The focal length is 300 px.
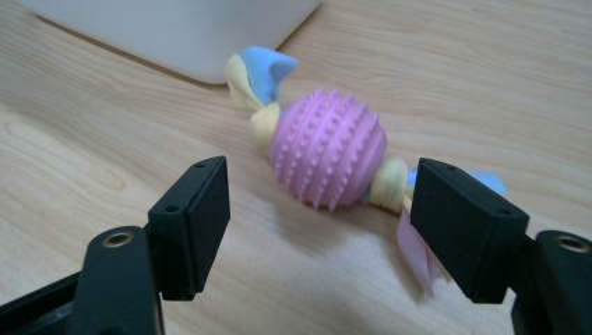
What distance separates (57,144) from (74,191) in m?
0.042

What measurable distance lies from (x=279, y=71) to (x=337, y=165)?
63mm

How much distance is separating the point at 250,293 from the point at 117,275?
93 mm

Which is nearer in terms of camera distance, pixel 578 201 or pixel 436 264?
pixel 436 264

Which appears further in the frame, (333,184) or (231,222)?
(231,222)

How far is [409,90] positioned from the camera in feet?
0.717

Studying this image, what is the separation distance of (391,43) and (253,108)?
0.511 ft

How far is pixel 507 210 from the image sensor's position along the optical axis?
0.227ft

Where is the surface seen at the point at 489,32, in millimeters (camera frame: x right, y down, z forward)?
(168, -117, 262)

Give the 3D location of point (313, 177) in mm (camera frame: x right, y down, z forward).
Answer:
(8, 5, 130)

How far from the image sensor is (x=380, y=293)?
14.0 cm

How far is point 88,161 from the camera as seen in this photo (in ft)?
0.591

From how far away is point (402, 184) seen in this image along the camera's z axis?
5.53 inches

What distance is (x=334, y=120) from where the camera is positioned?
0.416ft

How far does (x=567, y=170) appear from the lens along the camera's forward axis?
0.593 feet

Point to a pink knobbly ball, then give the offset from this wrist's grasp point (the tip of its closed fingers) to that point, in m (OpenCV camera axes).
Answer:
(328,150), offset (0.005, -0.014, 0.013)

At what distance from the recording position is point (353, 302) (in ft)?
0.452

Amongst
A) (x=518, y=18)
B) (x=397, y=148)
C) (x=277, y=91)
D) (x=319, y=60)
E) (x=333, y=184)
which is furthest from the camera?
(x=518, y=18)
